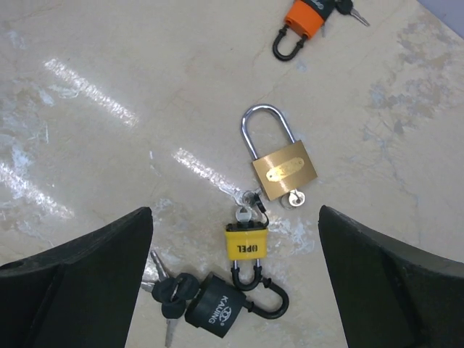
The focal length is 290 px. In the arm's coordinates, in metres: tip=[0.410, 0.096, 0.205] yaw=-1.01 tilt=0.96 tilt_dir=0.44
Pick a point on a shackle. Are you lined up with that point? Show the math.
Shackle: at (272, 110)
Spot straight below the gripper: (210, 206)
Gap right in the image ≈ 0.075 m
Gap up in the image ≈ 0.116 m
Image right, in the arm's axes = (cos(yaw), sin(yaw)) = (cos(-1.01), sin(-1.01)) = (0.532, -0.847)
Image up, in the arm's axes = (-sin(yaw), cos(yaw)) = (0.847, 0.532)
Move = gap right × image right + gap up × image up = 0.075 × (0.532, -0.847) + 0.116 × (0.847, 0.532) = (0.138, -0.002) m
New position = tip + move = (0.410, 0.096) + (0.138, -0.002) = (0.548, 0.094) m
Distance to move = √(0.138² + (-0.002)²) = 0.138 m
Lined up (within 0.02 m)? 0.138 ≥ 0.02, so no
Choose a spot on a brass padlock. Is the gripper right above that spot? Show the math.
Brass padlock: at (286, 170)
Spot straight below the gripper: (210, 206)
Gap right in the image ≈ 0.086 m
Gap up in the image ≈ 0.041 m
Image right, in the arm's axes = (cos(yaw), sin(yaw)) = (cos(-1.01), sin(-1.01)) = (0.532, -0.847)
Image up, in the arm's axes = (-sin(yaw), cos(yaw)) = (0.847, 0.532)
Move = gap right × image right + gap up × image up = 0.086 × (0.532, -0.847) + 0.041 × (0.847, 0.532) = (0.080, -0.051) m
New position = tip + move = (0.410, 0.096) + (0.080, -0.051) = (0.490, 0.045) m
Distance to move = √(0.080² + (-0.051)²) = 0.095 m
Lined up (within 0.02 m)? 0.095 ≥ 0.02, so no
